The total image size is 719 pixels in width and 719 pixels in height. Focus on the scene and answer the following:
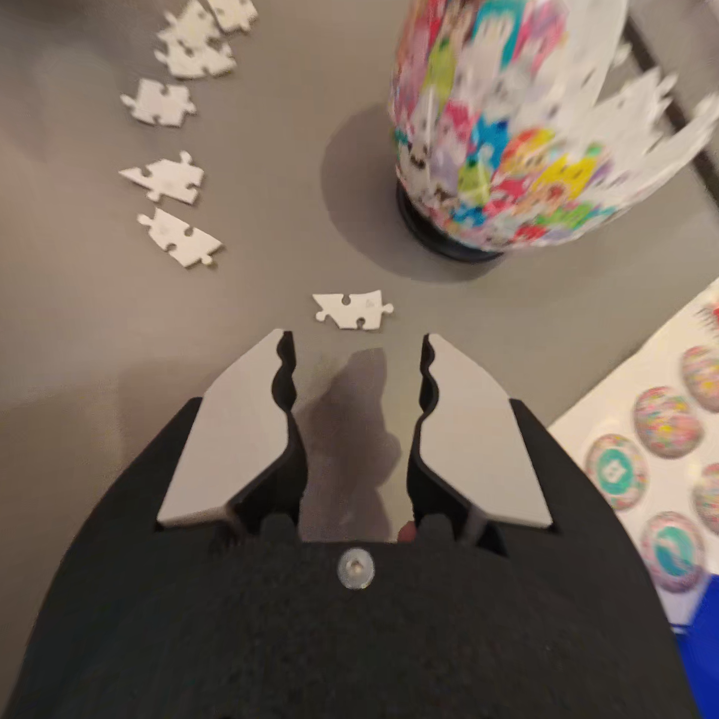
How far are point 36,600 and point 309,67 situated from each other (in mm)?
339

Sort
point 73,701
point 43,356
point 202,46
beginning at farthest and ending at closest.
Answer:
point 202,46
point 43,356
point 73,701

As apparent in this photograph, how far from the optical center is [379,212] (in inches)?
7.73

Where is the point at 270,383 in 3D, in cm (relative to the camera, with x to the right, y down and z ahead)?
(-2.8, 0.8, 9.4)

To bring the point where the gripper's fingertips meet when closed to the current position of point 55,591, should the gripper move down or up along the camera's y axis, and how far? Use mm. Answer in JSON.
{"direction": "down", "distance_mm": 48}

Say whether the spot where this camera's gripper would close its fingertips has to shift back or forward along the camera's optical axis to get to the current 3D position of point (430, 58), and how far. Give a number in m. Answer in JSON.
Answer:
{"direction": "back", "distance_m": 0.037}

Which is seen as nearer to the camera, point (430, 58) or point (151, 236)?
point (430, 58)

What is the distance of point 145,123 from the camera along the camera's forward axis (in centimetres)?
18.4

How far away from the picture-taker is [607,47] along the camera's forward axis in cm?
9.0

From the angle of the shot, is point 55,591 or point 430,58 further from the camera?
point 430,58

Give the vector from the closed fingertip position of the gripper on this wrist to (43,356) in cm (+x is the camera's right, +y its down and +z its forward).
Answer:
(-16.4, 0.9, 1.4)

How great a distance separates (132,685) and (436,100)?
16.2 cm

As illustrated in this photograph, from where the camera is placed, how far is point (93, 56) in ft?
0.613

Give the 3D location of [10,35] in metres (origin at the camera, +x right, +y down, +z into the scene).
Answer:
(-0.210, -0.196, 0.182)

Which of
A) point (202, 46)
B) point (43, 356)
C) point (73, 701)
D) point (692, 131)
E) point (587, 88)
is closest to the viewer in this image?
point (73, 701)

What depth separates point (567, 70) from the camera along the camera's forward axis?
8.8cm

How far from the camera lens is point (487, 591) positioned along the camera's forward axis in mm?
47

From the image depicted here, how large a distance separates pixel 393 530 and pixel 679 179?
0.331 m

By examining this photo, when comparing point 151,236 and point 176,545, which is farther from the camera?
point 151,236

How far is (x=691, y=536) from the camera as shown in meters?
0.185

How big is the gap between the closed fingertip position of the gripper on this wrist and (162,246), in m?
0.128

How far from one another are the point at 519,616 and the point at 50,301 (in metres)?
0.233

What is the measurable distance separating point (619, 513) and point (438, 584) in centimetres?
20.6

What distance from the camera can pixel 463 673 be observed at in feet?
0.129

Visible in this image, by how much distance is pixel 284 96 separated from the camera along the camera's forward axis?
0.201 m

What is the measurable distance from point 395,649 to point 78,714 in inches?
1.53

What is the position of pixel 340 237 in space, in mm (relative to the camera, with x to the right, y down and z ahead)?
(-12, -76, 190)
